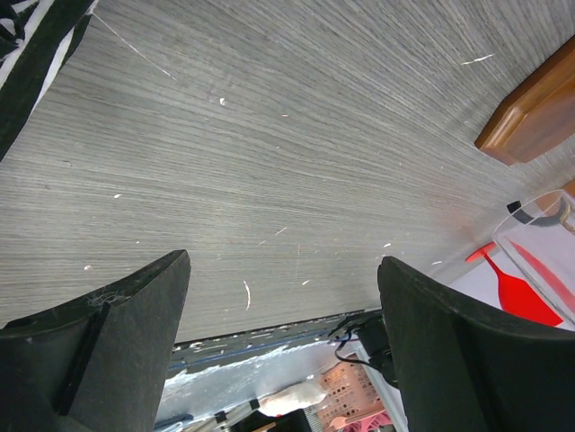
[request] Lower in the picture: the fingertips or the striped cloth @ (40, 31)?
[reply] the fingertips
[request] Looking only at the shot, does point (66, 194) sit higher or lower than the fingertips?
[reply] higher
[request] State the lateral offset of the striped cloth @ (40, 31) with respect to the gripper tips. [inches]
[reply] 2.8 in to the left
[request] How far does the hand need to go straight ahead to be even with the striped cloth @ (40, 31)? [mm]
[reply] ~25 mm
